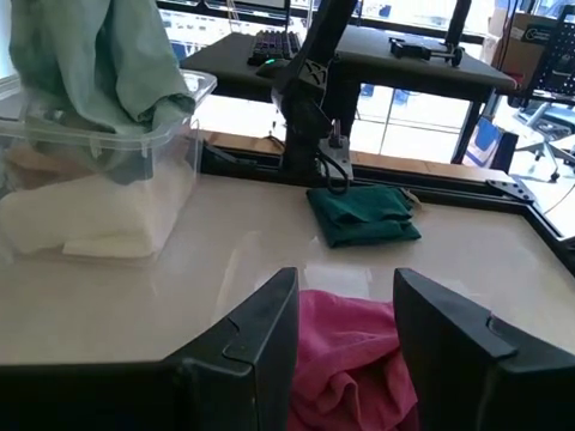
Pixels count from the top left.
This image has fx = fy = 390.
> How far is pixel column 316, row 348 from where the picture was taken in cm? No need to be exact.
26
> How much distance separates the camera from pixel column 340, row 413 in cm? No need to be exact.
24
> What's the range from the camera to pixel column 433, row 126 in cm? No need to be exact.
308
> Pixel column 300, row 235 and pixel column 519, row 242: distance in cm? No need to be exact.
31
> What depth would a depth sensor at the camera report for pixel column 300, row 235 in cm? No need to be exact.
48
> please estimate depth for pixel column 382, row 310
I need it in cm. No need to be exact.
32
